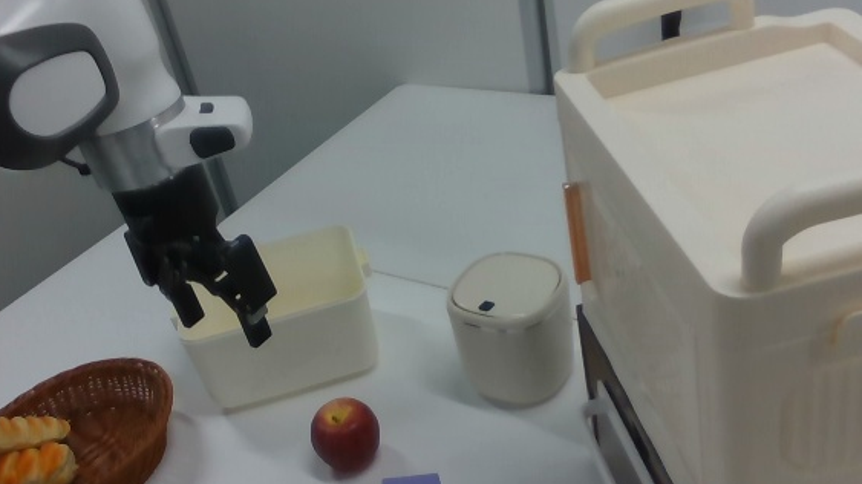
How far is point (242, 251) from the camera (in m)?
0.74
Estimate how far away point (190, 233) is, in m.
0.74
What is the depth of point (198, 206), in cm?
73.8
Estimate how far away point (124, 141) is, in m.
0.69
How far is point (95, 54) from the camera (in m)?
0.63
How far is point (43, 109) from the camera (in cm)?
60.6
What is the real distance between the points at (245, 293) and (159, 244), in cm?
7.8
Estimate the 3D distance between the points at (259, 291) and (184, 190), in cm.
10.2
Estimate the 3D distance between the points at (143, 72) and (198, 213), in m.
0.12
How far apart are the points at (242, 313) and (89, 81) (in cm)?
23.0
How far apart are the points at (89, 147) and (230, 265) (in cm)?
13.9
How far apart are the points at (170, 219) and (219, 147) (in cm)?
7.1
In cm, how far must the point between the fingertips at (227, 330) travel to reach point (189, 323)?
4.4
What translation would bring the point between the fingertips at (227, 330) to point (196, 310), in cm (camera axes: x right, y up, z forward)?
-3.2, 1.6, 2.6
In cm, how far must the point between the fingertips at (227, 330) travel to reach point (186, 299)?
5.0
